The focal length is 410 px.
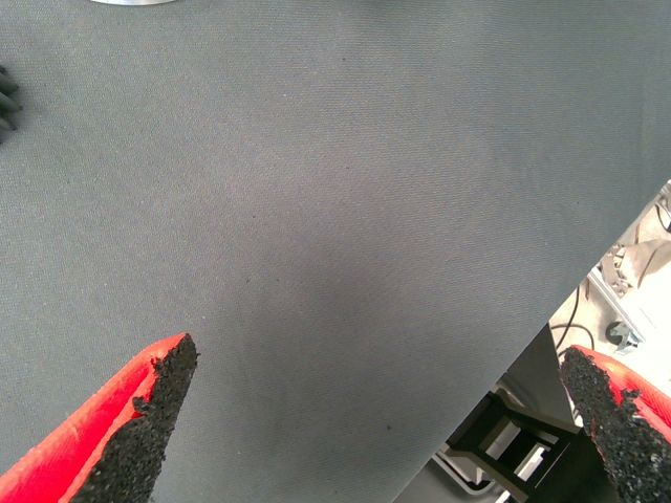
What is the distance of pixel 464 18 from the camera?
207mm

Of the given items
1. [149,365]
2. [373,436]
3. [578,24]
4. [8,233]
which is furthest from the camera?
[578,24]

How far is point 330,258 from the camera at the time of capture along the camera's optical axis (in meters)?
0.189

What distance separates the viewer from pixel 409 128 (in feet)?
0.653

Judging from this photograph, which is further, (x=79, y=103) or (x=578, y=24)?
(x=578, y=24)

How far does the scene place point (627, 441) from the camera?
74mm

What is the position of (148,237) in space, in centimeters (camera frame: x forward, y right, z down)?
(17.1, -8.2, -0.8)

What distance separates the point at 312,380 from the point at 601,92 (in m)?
0.221

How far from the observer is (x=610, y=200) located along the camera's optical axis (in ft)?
0.745

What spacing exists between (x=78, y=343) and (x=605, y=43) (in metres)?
0.305

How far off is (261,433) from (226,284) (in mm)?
68

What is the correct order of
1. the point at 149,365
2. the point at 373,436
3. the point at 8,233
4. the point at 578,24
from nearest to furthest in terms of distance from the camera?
1. the point at 149,365
2. the point at 8,233
3. the point at 373,436
4. the point at 578,24

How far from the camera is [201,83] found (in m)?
0.176

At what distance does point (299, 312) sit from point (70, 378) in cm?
9.6

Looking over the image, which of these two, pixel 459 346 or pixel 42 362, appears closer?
pixel 42 362

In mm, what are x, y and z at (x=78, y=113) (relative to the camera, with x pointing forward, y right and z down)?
(164, -108, -58)

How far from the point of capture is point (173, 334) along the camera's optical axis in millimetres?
173

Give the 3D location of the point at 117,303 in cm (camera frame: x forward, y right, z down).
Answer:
(16.8, -9.3, 2.0)

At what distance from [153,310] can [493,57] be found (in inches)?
8.12

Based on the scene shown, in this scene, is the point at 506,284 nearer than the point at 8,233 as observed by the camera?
No

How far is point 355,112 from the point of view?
0.631 ft

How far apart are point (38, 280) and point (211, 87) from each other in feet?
0.349

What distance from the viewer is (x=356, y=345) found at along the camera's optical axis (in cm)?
19.2
